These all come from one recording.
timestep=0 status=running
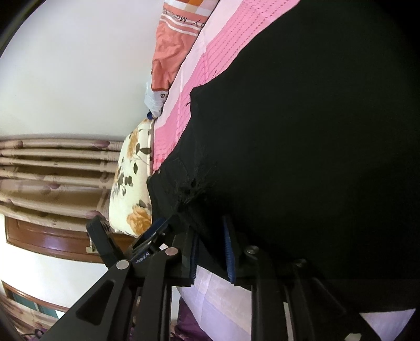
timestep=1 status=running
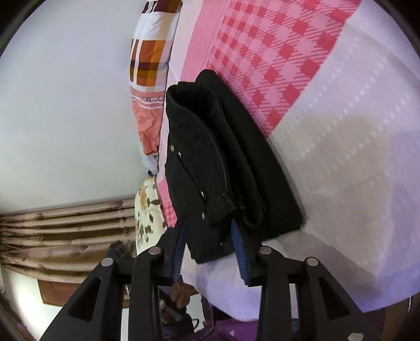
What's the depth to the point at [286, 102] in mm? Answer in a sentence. The point at [286, 102] sits about 98 millimeters away.
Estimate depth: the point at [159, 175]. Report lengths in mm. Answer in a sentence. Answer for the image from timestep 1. It's roughly 818 millimeters from the lens.
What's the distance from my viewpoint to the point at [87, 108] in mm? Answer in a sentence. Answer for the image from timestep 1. The depth is 544 millimeters.
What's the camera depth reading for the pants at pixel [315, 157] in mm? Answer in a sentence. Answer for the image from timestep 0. That's 79 millimeters.
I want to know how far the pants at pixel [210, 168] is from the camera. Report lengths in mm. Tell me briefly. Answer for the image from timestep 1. Maybe 139 millimeters.
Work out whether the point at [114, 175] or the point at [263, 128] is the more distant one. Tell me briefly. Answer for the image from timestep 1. Probably the point at [114, 175].
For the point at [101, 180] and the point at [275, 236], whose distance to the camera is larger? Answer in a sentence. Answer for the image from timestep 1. The point at [101, 180] is the farther one.
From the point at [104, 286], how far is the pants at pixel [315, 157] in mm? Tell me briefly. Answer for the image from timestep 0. About 130 millimeters.
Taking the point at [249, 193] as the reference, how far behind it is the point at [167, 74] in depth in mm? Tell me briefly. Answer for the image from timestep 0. 356 millimeters more distance.
